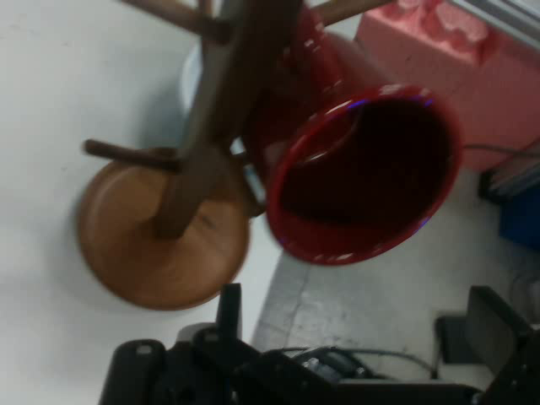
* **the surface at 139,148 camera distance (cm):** 48.4
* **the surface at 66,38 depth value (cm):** 50.0
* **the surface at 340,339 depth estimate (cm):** 109.4
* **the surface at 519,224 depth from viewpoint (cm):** 124.0
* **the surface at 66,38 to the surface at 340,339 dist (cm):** 82.4
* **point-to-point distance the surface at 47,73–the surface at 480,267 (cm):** 108.9
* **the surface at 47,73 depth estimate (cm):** 48.2
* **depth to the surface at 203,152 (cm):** 29.0
